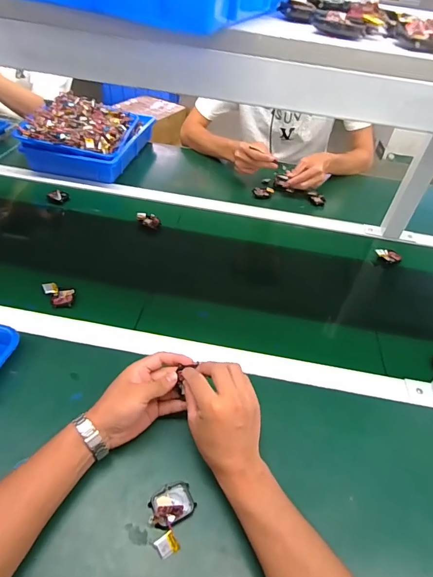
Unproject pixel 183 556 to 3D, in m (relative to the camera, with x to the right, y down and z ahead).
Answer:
(-0.034, 0.280, 0.379)

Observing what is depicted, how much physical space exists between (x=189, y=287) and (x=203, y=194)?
396 mm

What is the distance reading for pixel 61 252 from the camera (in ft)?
4.883

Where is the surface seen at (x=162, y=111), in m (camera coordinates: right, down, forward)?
(-0.354, -1.156, 2.367)

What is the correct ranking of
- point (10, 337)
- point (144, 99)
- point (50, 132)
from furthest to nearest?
point (144, 99) → point (50, 132) → point (10, 337)

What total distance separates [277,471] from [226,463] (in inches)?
4.85

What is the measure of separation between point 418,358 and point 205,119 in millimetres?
854

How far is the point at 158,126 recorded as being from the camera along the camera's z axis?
7.729 feet

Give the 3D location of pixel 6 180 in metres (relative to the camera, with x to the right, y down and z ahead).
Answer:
(-0.615, -0.316, 1.064)

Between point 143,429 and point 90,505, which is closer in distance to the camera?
point 90,505

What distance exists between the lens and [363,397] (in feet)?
1.727

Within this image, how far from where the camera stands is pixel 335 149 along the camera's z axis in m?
1.127

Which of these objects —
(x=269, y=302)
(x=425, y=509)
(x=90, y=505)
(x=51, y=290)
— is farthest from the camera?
(x=269, y=302)

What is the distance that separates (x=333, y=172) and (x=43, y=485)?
0.966m

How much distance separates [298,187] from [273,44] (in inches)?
24.73

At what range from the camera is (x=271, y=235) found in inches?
46.63

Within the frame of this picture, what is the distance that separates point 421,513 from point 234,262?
900 millimetres

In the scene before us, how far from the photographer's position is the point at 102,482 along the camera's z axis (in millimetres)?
422

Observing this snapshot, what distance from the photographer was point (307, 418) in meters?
0.516

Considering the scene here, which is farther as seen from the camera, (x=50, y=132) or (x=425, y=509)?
(x=50, y=132)

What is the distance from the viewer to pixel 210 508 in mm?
416

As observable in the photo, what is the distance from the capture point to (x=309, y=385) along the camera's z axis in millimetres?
539

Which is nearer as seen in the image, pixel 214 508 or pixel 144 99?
pixel 214 508
